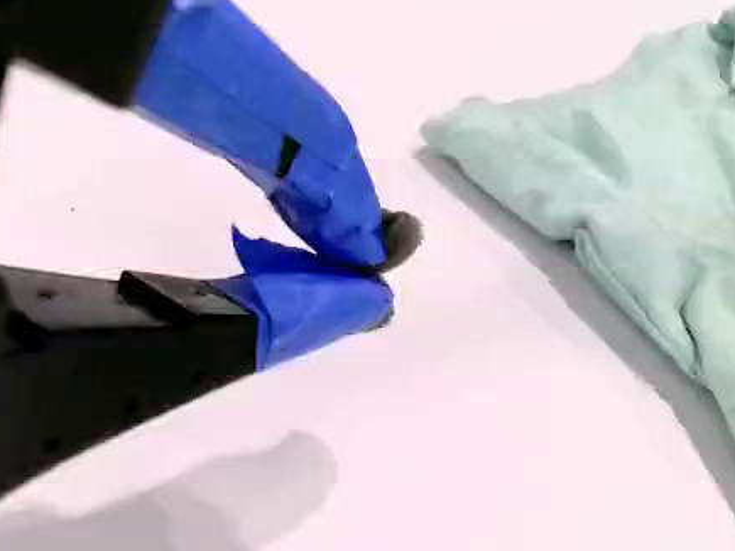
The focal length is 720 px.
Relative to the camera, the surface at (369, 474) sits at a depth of 14.5 cm.
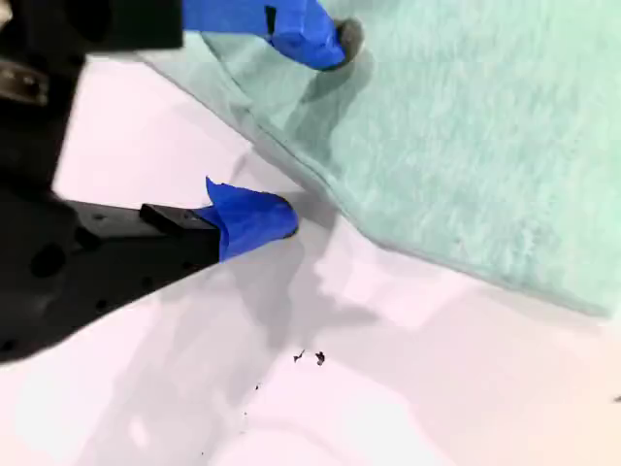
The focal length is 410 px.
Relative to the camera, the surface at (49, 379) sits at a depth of 18.7 cm.
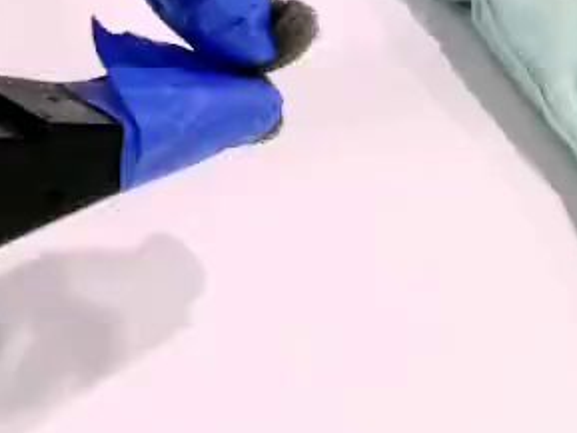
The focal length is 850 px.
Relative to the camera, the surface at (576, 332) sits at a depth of 15.1 cm.
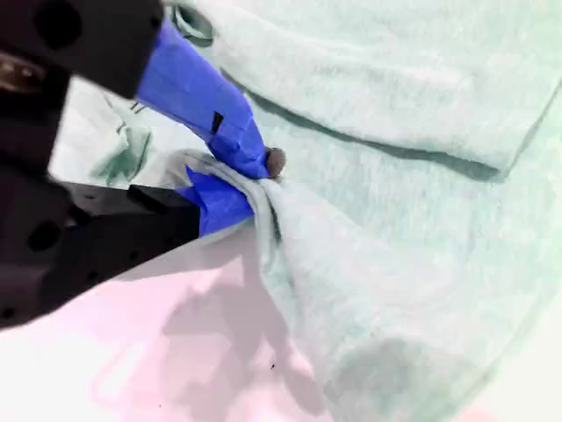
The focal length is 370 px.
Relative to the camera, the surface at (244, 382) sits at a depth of 15.8 cm.
